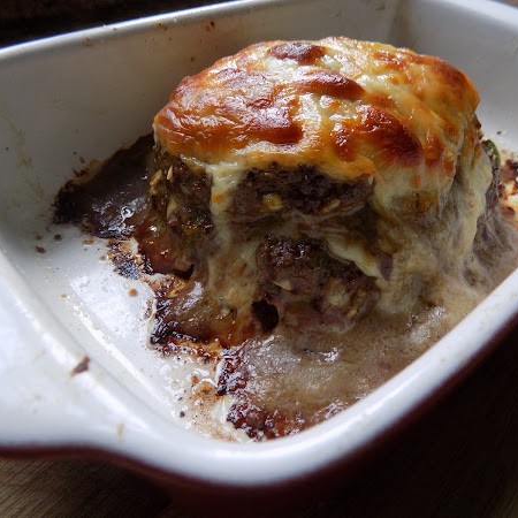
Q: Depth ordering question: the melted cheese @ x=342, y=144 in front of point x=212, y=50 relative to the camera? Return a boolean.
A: True
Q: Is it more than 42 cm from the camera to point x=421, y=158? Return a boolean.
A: False
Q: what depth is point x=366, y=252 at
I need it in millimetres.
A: 216 mm
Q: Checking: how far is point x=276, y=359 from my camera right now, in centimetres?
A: 21.9 cm
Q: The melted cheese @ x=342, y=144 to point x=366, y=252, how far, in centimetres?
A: 3.3 cm
